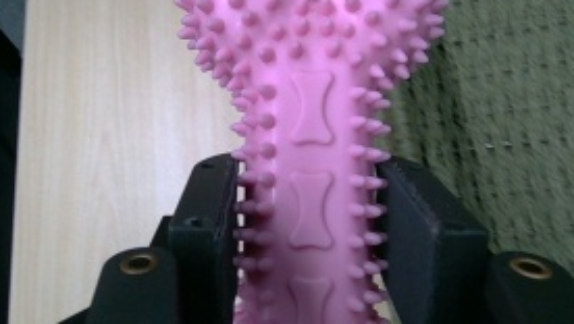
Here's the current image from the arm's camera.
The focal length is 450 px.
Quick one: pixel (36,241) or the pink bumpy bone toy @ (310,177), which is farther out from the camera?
The more distant is pixel (36,241).
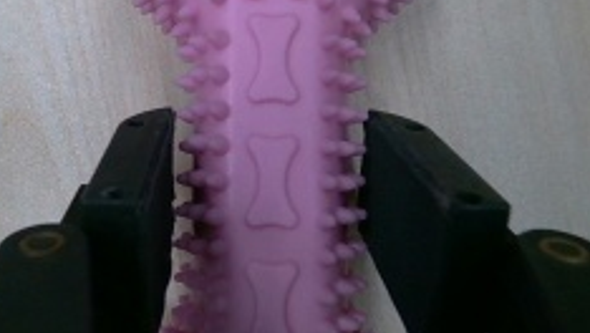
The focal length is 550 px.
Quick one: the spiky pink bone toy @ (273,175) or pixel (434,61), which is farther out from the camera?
The more distant is pixel (434,61).
